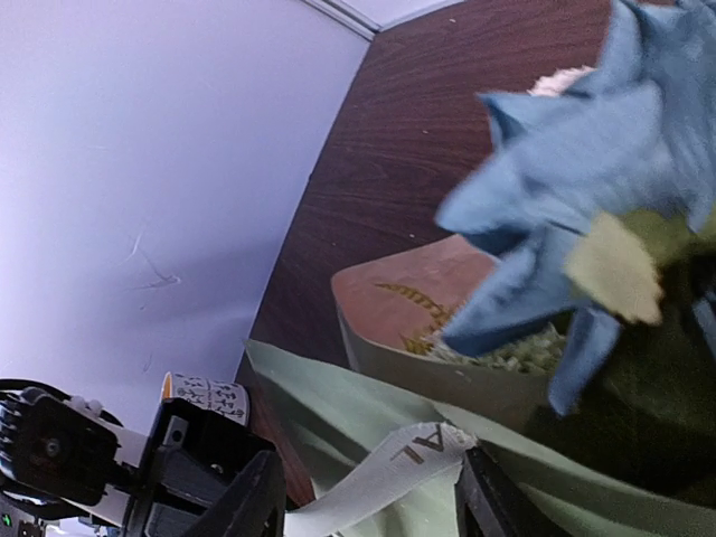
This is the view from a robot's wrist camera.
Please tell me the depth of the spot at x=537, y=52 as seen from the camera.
258 mm
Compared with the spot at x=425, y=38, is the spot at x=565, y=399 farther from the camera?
no
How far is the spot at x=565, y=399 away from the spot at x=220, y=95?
587 mm
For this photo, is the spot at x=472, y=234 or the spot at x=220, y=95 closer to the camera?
the spot at x=472, y=234
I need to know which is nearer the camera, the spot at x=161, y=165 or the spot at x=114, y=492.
the spot at x=114, y=492
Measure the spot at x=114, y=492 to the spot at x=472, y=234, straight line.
193 mm
